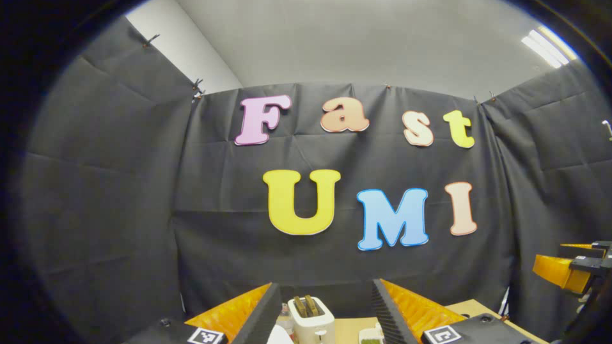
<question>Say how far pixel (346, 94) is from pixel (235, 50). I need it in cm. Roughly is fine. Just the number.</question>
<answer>219</answer>
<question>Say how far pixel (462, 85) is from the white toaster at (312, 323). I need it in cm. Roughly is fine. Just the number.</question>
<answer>319</answer>
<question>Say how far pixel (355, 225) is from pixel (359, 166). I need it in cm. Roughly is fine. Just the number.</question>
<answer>30</answer>
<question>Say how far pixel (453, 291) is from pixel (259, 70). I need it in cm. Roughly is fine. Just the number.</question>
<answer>336</answer>
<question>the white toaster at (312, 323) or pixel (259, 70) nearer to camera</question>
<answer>white toaster at (312, 323)</answer>
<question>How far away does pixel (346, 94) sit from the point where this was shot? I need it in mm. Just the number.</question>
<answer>1039</answer>
